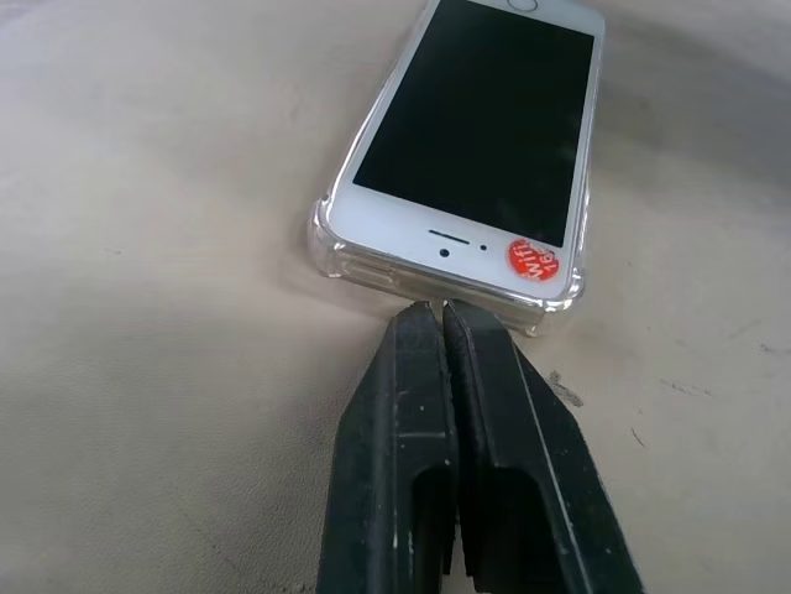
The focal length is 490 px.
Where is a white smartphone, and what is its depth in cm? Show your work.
Position in the image: (462, 185)
Endpoints: (368, 116), (587, 156)
Apparent size = √((587 - 368)² + (156 - 116)²) = 223 px
True size ≈ 5.6 cm
Depth = focal length · true size / apparent size = 490 · 5.6 / 223 = 12.3 cm
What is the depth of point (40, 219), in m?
0.105
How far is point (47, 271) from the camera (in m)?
0.099
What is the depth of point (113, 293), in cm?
9.9
